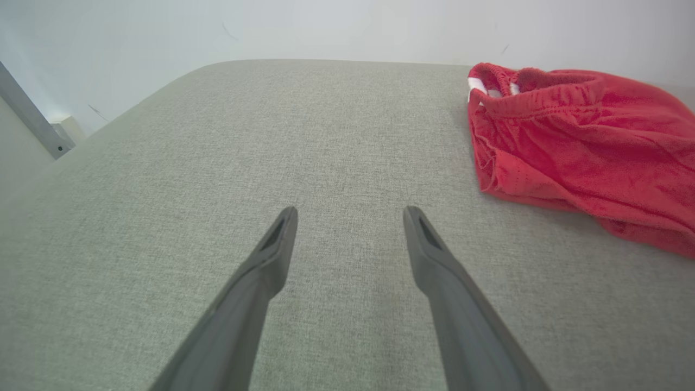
What distance is pixel [613, 341] from the camera at? No need to be exact.
about 13 centimeters

Which is the closer of the two, pixel [351, 103] or pixel [372, 238]?
pixel [372, 238]

Find which of pixel [145, 115] and pixel [147, 264] lies farther from the camera.
pixel [145, 115]

Camera distance of pixel [496, 111]? No need to be exact.
about 19 centimeters

Checking: how far is pixel [208, 258] from my camera right now? No need to be exact.
about 17 centimeters

